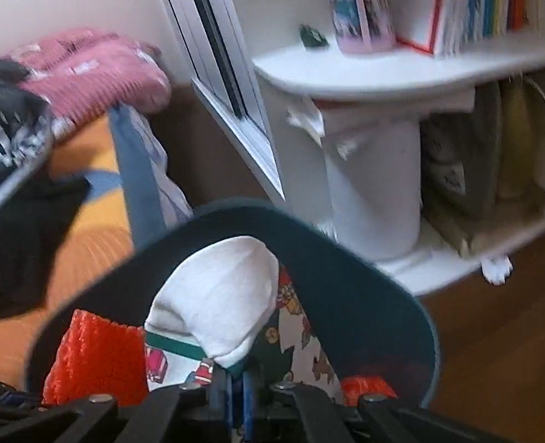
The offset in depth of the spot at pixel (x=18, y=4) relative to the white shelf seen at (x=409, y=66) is 719 millimetres.
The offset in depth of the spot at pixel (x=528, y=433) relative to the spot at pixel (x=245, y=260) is 356 millimetres.
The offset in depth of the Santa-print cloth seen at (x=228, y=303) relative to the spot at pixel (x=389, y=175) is -561 millimetres.
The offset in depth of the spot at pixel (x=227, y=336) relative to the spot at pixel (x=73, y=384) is -48 millimetres.
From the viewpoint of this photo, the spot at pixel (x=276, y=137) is 763 millimetres away.
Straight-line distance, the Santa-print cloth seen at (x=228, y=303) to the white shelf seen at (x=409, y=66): 512 millimetres.
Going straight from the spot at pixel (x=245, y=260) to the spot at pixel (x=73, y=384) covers 110 millimetres.
